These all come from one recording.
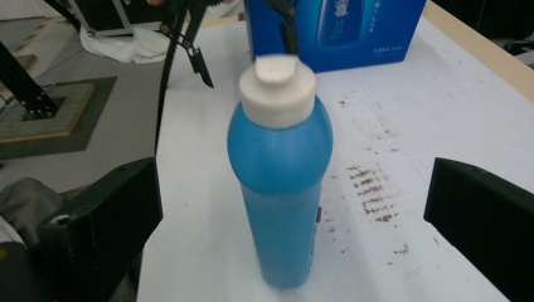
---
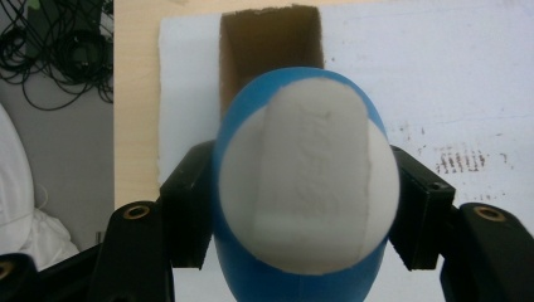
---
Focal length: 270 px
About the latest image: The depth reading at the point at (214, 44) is 0.442 metres.
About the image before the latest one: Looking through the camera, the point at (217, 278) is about 0.244 metres away.
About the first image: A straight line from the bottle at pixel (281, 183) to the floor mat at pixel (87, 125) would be 1.593 metres long.
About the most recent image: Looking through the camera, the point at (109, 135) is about 1.122 metres away.
